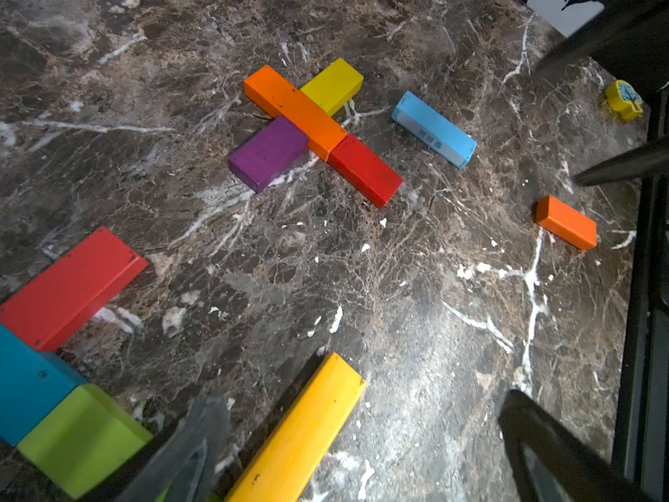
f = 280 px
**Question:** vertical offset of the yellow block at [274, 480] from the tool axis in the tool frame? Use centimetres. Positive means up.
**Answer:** -8.5

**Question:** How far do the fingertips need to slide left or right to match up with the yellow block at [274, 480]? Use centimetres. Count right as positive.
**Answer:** -4.5

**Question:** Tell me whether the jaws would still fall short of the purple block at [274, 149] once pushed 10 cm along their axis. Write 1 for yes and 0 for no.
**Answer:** 1

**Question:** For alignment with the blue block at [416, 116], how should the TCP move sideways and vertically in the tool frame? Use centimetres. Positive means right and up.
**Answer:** [5.7, 6.8]

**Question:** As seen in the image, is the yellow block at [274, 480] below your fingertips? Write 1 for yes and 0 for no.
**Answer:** 1

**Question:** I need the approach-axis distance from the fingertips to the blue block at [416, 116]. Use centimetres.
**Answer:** 23.3

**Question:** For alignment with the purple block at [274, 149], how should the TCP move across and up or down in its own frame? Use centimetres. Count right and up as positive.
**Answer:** [-6.4, 5.0]

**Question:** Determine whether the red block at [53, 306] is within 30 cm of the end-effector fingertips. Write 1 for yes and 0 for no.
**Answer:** 1

